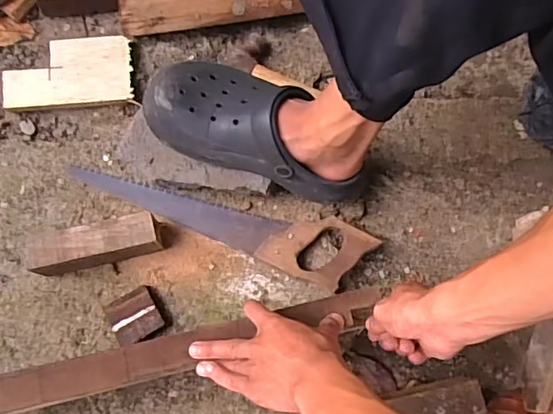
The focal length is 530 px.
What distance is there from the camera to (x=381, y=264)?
72.6 centimetres

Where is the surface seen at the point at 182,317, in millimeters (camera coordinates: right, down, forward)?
(-121, 143, 677)

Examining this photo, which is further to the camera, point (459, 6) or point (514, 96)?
point (514, 96)

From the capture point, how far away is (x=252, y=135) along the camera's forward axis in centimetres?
58.8

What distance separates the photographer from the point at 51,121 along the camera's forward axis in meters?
0.75

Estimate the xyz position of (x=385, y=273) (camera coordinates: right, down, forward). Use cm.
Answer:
(15.0, 9.1, 72.4)

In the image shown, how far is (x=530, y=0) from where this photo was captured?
1.156 ft

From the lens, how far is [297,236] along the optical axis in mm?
684

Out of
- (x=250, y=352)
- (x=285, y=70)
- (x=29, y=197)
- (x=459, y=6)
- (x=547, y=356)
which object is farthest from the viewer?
(x=285, y=70)

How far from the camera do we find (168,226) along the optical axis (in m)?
0.70

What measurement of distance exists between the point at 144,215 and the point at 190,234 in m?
0.08

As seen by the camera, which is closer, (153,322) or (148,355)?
(148,355)

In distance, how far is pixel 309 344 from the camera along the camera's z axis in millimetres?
461

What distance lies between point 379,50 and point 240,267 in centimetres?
35.4

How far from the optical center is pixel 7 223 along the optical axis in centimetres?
70.0

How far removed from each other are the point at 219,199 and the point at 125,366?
0.26m

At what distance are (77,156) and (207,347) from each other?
349 millimetres

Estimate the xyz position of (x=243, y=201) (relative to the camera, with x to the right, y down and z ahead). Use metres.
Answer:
(-0.045, -0.008, 0.715)

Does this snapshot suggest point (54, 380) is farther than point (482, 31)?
Yes

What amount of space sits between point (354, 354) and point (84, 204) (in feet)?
1.35

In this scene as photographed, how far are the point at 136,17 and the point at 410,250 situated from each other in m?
0.50

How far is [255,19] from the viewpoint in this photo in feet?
2.52

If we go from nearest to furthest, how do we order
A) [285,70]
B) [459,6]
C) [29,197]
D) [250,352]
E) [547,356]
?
[459,6]
[250,352]
[547,356]
[29,197]
[285,70]
